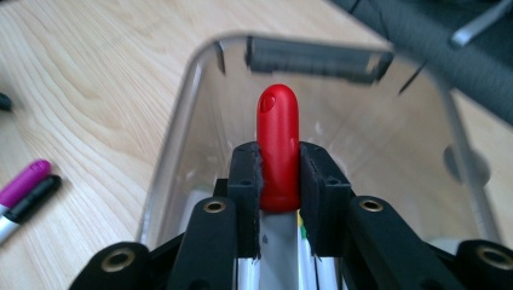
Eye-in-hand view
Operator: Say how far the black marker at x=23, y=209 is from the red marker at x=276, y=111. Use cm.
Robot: Roughly 24.5cm in a straight line.
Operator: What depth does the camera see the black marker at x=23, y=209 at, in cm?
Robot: I'd estimate 22.5cm.
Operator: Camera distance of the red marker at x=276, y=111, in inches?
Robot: I'd say 4.7in.
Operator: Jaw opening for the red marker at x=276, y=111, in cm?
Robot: Maybe 1.6cm.
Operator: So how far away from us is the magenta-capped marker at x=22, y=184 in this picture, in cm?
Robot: The depth is 23.3cm.
